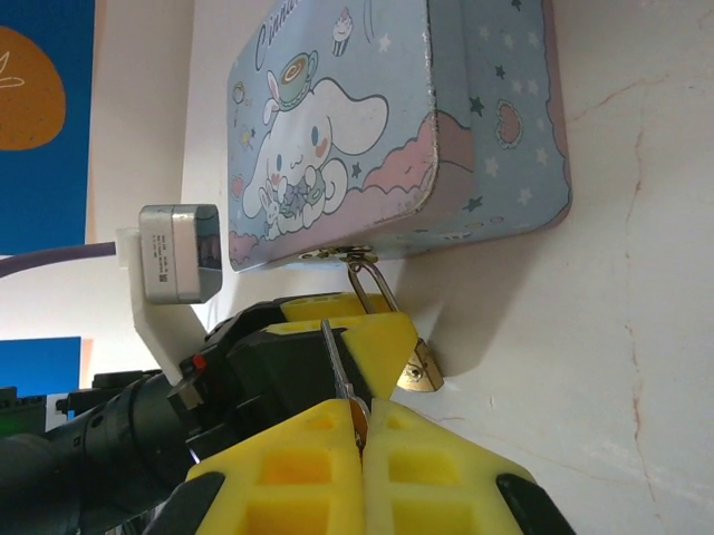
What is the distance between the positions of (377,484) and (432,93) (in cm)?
10.2

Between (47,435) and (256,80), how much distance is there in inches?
7.97

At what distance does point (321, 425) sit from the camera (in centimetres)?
8.1

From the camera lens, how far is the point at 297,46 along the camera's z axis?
193 mm

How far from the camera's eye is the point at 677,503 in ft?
0.438

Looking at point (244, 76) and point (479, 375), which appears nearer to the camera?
point (479, 375)

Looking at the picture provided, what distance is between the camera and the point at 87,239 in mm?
671

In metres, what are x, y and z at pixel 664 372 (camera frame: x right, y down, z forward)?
(0.098, 0.033, 0.138)

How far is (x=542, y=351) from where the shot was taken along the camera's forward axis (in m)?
0.173

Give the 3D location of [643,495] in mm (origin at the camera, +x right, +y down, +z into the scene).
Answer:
(94, 74, 141)

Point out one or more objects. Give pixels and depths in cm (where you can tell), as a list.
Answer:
- tin (368, 134): 14.8 cm
- locked padlock (420, 376): 21.3 cm
- key (338, 362)

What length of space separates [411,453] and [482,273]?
139 mm

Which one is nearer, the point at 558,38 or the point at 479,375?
the point at 558,38

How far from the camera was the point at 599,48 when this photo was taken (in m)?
0.157

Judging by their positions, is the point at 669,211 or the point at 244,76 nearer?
the point at 669,211

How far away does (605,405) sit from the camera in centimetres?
15.2

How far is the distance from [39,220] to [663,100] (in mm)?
745

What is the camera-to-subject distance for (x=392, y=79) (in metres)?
0.137
